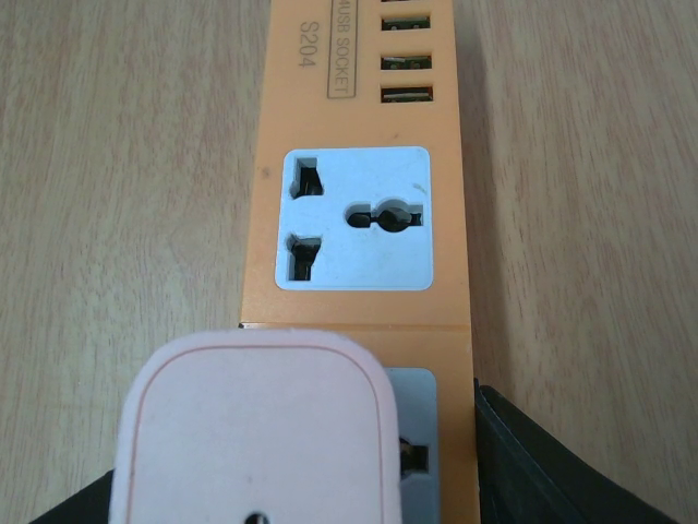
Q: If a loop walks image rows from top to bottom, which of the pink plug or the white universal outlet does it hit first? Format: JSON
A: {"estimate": "the white universal outlet"}
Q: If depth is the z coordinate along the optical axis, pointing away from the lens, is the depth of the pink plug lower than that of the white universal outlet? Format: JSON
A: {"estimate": "yes"}
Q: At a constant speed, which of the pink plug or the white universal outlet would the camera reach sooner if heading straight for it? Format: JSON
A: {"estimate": "the pink plug"}
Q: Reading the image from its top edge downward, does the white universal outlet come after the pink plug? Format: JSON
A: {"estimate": "no"}
